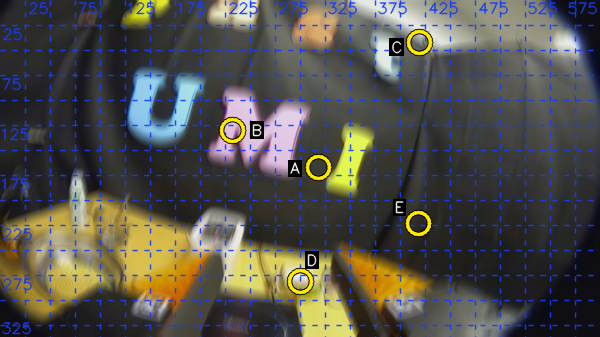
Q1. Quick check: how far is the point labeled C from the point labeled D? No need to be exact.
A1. 1535 mm

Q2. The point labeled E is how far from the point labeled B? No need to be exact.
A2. 996 mm

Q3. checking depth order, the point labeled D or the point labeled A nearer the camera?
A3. the point labeled D

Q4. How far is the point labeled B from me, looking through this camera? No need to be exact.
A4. 821 mm

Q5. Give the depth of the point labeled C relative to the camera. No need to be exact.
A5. 1041 mm

